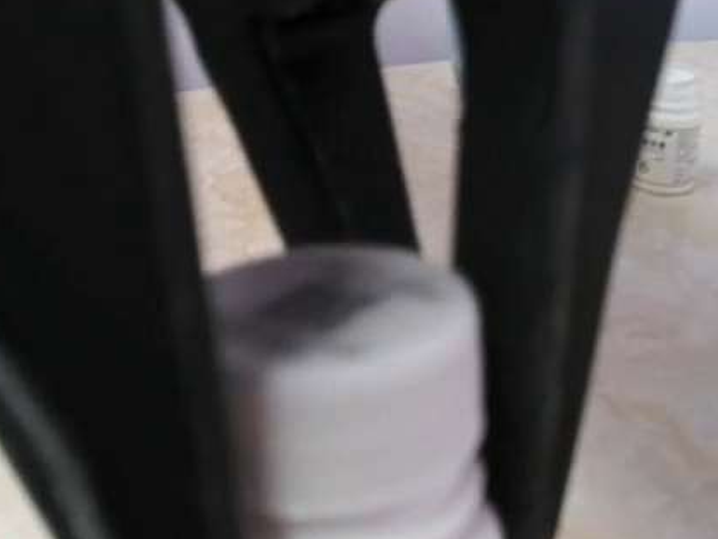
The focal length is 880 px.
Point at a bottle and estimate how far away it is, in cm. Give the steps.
Location: (670, 147)
Endpoints: (662, 193), (680, 68)
Size in the image = sqrt((680 - 662)**2 + (193 - 68)**2) = 126 px
Actual size ~ 6.2 cm
Distance from the camera = focal length * actual size / size in the image = 880 * 6.2 / 126 = 43.3 cm
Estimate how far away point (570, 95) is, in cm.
6.1
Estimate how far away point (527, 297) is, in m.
0.070
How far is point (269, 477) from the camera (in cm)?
6.1
